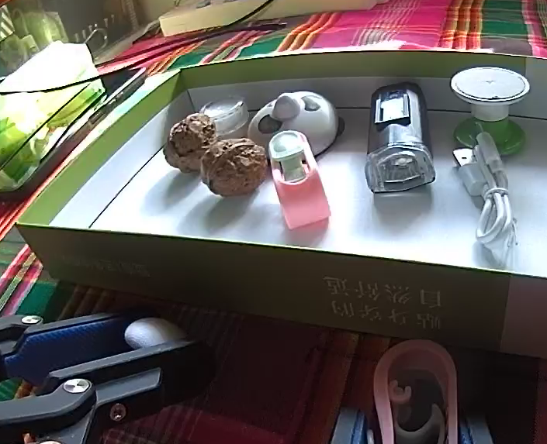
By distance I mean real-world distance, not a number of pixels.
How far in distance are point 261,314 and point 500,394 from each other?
82 mm

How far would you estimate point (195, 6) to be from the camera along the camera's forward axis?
0.517 meters

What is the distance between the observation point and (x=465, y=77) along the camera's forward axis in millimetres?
193

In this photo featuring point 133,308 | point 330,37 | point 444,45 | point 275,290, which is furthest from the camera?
point 330,37

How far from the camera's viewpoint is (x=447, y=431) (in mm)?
100

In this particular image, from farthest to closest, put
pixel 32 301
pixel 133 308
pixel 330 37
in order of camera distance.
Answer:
pixel 330 37, pixel 32 301, pixel 133 308

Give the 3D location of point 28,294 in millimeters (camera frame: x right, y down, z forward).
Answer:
(-130, 30, 225)

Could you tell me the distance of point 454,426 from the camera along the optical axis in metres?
0.099

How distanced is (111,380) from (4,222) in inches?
9.39

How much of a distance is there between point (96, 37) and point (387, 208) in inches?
21.97

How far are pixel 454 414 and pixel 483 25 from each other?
13.48 inches

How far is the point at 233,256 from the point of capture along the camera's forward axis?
14.3 cm

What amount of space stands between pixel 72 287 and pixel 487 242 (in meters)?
0.184

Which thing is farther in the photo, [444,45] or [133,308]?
[444,45]

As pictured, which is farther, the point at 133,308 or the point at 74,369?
the point at 133,308

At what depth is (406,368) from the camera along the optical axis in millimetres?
118

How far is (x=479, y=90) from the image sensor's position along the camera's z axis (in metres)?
0.184

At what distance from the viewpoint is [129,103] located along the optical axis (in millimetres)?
376

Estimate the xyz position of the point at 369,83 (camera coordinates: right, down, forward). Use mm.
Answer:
(47, -74, 242)

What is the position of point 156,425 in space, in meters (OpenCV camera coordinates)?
(-0.042, 0.064, 0.145)

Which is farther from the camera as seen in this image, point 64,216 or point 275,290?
point 64,216

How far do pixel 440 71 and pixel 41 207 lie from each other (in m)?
0.202

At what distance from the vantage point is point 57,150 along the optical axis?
329mm
